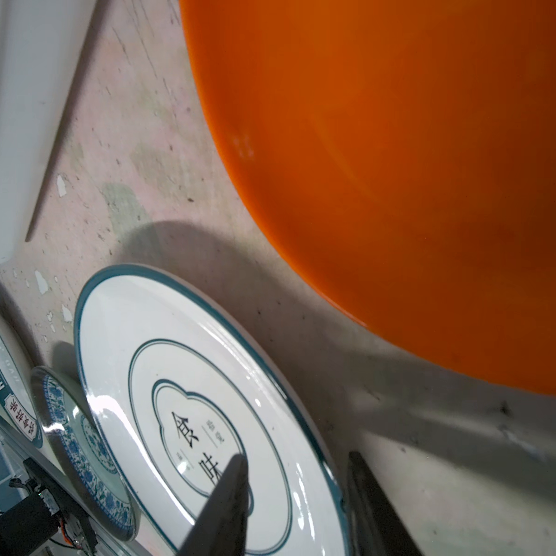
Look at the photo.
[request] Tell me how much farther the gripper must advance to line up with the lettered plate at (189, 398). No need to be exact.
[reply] 5cm
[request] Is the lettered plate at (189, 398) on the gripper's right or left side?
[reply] Left
